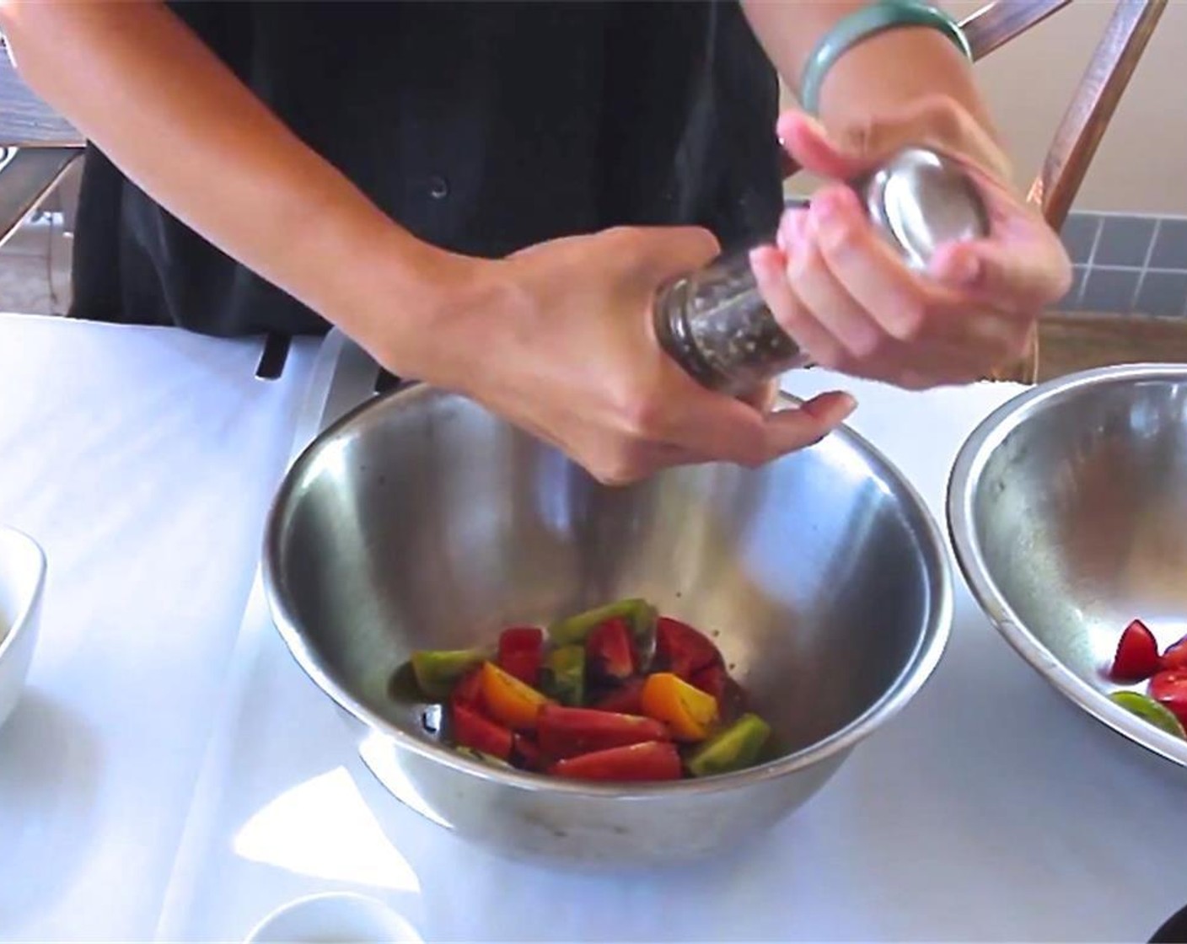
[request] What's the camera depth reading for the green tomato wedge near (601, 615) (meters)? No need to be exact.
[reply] 0.99 metres
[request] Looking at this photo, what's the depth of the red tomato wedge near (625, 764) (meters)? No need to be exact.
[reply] 0.88 metres
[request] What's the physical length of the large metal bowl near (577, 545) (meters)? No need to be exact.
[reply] 0.29 metres
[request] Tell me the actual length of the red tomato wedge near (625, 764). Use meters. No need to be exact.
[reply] 0.05 metres
